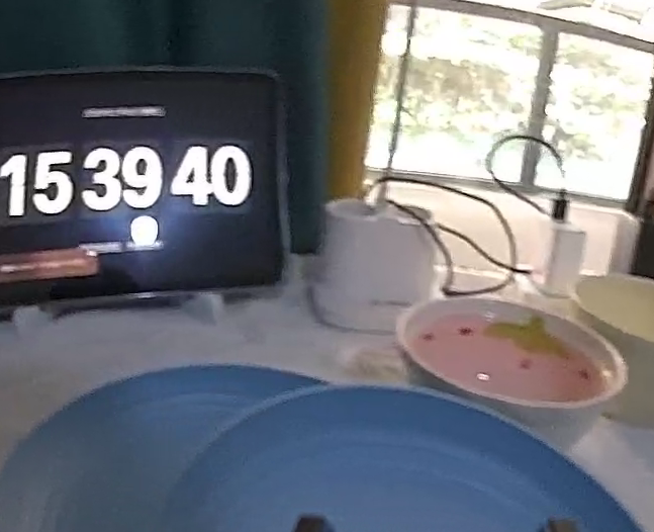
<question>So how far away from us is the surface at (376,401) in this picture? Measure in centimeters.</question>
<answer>22.1</answer>
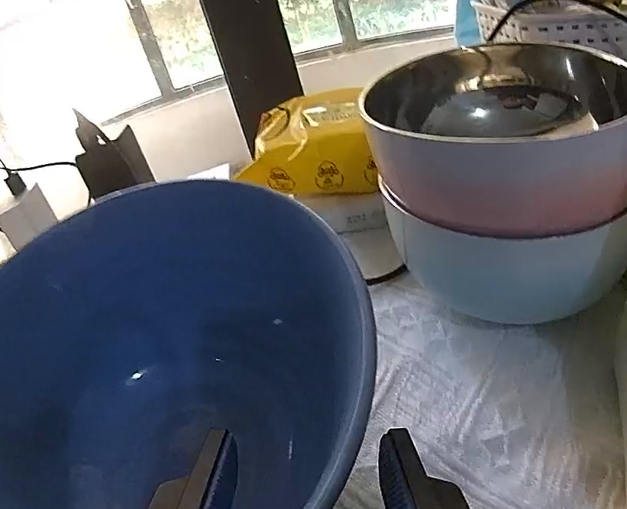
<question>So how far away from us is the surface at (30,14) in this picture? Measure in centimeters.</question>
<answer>145.1</answer>
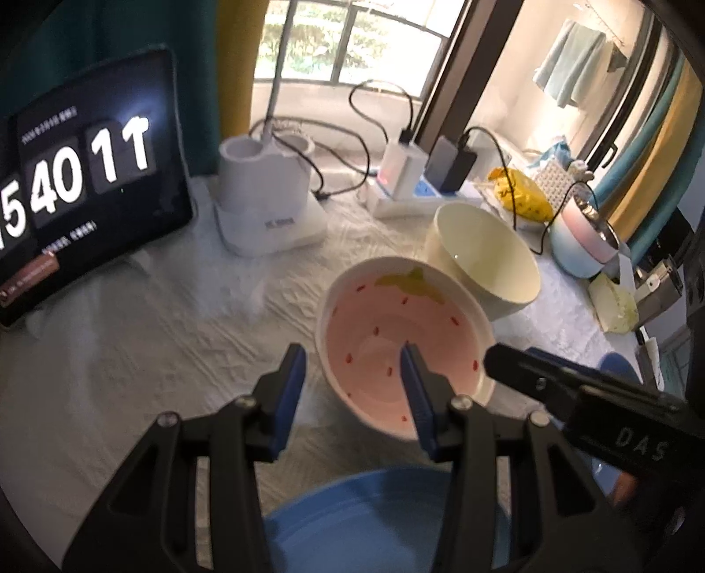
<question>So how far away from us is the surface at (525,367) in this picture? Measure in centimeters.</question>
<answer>9.8</answer>
